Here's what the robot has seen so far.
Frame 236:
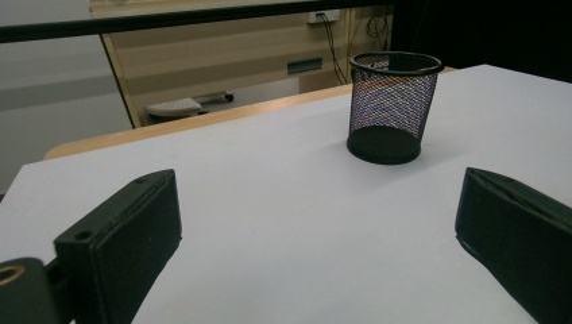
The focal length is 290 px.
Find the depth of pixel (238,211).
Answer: Pixel (238,211) sits about 260 mm away.
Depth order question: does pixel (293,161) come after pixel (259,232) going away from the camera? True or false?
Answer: true
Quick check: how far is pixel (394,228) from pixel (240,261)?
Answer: ~122 mm
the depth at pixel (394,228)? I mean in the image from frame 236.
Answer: Around 233 mm.
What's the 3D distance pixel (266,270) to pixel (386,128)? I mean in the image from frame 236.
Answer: Best guess: 180 mm.
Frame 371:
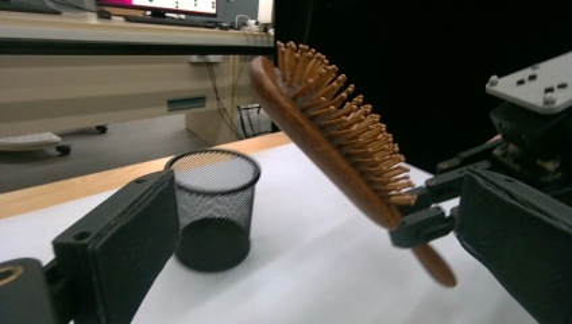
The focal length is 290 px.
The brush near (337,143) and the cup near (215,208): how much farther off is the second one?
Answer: Around 95 mm, I think.
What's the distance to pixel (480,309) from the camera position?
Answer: Pixel (480,309) sits about 286 mm away.
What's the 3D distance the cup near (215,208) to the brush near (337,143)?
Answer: That's roughly 141 mm.
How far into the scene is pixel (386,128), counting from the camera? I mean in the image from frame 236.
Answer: It's roughly 292 mm from the lens.
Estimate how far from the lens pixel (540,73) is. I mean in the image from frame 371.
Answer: Pixel (540,73) sits about 194 mm away.
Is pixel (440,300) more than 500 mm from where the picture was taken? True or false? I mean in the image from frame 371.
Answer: false
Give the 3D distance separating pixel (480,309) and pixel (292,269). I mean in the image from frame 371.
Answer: That's roughly 190 mm.
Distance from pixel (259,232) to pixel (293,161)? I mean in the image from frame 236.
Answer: The distance is about 110 mm.
